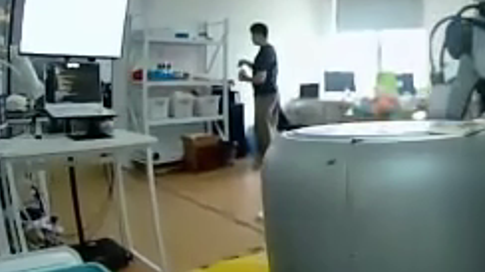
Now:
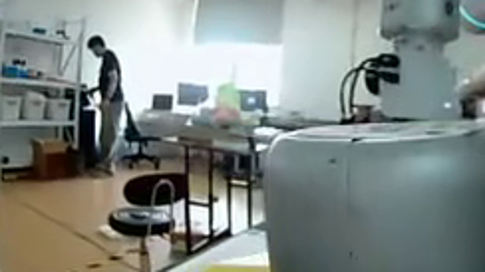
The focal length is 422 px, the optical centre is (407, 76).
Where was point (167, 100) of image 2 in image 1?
[314, 88]
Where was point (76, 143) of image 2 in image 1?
[227, 136]
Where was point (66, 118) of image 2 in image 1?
[215, 113]
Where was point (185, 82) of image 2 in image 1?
[331, 70]
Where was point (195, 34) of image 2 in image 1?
[337, 24]
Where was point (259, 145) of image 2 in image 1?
hidden
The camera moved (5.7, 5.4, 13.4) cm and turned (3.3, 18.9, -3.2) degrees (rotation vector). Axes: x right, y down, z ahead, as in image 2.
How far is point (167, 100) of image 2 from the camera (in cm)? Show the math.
Match in image 1: (314, 88)
Lens distortion: too large to triangulate
Depth by eye ≈ 481.8 cm
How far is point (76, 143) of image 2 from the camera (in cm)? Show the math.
Match in image 1: (227, 136)
Lens distortion: too large to triangulate
Depth by eye ≈ 356.0 cm
